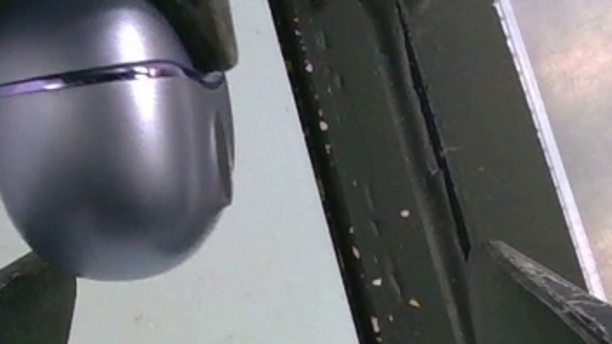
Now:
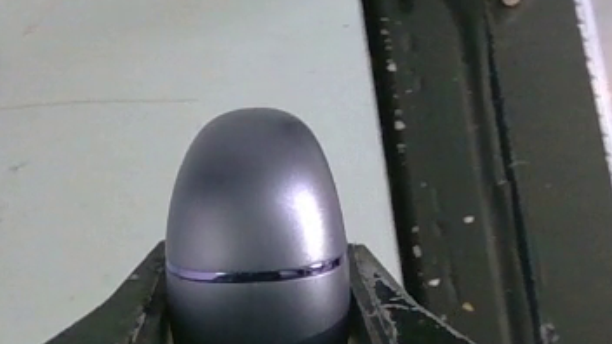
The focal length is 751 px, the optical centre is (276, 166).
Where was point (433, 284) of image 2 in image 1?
[376, 284]
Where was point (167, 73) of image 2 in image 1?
hidden
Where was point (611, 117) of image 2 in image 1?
[536, 92]
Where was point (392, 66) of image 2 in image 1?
[309, 67]
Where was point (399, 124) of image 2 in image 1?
[322, 125]
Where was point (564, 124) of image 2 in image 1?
[490, 105]
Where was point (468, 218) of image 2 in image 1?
[404, 211]
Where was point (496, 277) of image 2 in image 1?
[439, 268]
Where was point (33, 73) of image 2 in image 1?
out of view
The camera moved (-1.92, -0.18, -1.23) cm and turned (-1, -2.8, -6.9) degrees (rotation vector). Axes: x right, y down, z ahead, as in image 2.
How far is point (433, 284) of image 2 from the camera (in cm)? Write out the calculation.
Same point in image 1: (376, 284)
Lens distortion: small
Corrected for the turn = (376, 284) rotated by (1, 2.8, 6.9) degrees = (399, 285)
Parallax in x = 399 - 433 = -34 px
Pixels from centre = 399 - 276 = 123 px
Depth = (focal length * move right - pixels from centre * move ahead) / parallax = (751 * (-1.92) - 123 * (-1.23)) / (-34) = (-1441.92 - (-151.29)) / (-34) = -1290.63 / (-34) = 38.0 cm
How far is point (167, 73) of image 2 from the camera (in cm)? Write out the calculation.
Same point in image 1: hidden, so can't triangulate
Depth ≈ 38.1 cm
